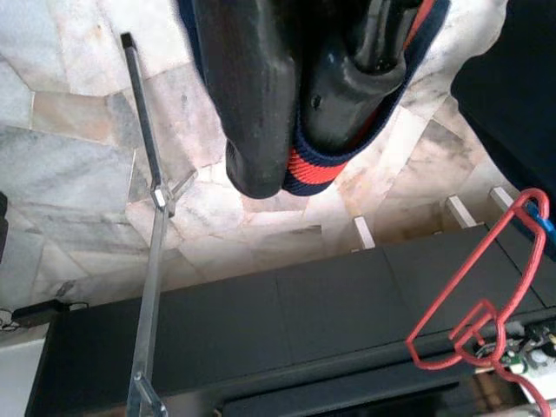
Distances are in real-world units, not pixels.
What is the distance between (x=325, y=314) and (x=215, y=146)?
1.998ft

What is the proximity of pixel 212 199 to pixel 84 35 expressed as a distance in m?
0.595

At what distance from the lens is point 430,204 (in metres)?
1.435

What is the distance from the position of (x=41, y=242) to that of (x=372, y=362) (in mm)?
1178

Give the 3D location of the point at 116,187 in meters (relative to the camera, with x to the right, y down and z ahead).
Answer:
(-0.508, -0.088, 1.096)

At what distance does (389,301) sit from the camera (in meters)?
1.071

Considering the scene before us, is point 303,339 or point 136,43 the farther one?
point 303,339

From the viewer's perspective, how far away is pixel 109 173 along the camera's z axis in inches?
41.35

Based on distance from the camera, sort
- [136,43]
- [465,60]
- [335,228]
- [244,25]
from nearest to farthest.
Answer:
[244,25]
[136,43]
[465,60]
[335,228]

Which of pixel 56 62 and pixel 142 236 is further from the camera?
pixel 142 236

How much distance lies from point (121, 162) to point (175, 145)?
0.173 m

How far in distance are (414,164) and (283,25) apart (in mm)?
1260

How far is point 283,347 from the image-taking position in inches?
39.75

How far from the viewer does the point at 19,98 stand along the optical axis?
0.842 metres

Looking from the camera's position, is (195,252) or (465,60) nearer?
(465,60)

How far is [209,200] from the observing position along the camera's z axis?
3.962 feet

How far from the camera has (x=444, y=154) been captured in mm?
1221

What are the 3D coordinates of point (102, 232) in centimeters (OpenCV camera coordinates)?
(-62.2, 6.1, 123.4)

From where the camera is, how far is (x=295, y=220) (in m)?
1.374

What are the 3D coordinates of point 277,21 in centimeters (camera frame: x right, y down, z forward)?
(0.0, -4.6, 8.1)

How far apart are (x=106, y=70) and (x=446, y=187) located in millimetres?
1222

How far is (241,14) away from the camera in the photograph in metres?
0.080

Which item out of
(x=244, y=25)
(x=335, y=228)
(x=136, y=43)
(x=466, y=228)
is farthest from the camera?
(x=335, y=228)
